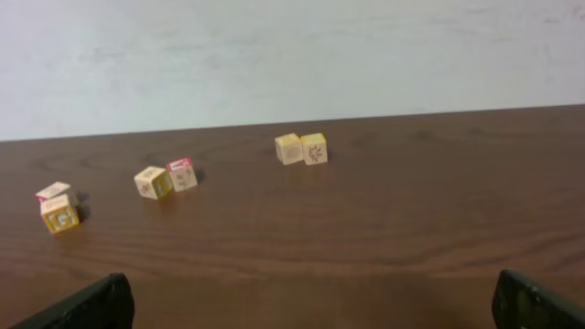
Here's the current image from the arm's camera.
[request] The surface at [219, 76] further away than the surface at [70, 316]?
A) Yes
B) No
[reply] A
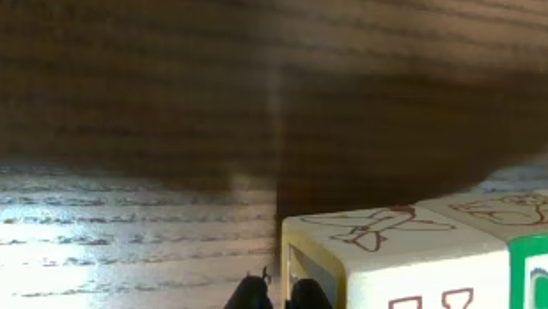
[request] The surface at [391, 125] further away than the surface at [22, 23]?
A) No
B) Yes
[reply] B
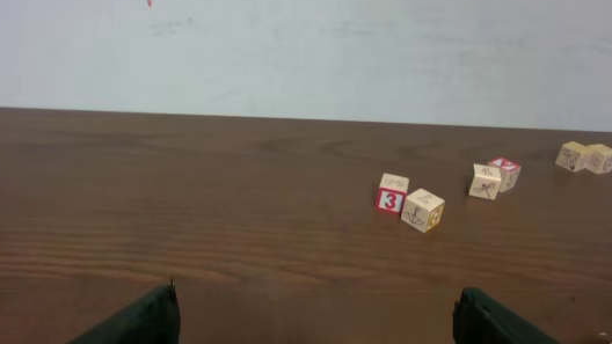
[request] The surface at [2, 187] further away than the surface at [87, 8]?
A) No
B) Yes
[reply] A
